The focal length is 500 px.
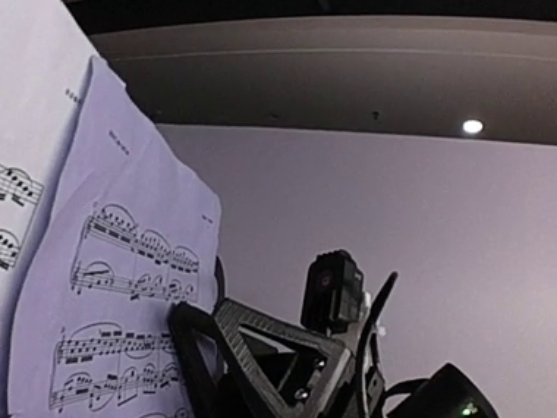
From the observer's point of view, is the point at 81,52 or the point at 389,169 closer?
the point at 81,52

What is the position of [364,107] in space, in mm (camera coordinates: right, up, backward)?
(530, 624, -3015)

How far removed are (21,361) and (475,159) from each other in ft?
2.02

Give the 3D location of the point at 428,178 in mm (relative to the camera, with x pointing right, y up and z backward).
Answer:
(203, 41, -654)

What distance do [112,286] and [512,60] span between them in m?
2.47

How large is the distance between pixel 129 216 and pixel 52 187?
0.181 ft

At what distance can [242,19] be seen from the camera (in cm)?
245.9

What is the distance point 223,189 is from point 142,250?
1.724ft

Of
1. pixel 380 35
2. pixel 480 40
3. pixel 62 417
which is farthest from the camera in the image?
pixel 380 35

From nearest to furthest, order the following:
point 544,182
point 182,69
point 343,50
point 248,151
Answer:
point 544,182 < point 248,151 < point 343,50 < point 182,69

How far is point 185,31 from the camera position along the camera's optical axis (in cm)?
266.8

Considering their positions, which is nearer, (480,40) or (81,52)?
(81,52)

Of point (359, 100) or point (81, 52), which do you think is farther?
point (359, 100)

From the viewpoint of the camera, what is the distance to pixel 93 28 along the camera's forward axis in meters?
2.83

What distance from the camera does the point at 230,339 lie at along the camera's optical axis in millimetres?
236

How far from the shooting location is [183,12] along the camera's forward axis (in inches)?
102.01

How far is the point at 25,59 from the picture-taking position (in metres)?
0.15

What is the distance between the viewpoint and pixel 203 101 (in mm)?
3415

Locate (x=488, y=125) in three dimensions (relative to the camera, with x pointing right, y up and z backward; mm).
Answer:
(1272, 501, -2812)

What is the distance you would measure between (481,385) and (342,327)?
34.7cm

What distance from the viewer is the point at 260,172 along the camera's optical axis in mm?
741

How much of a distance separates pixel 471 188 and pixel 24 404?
599mm

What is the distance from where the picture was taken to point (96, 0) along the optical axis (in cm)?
260.0
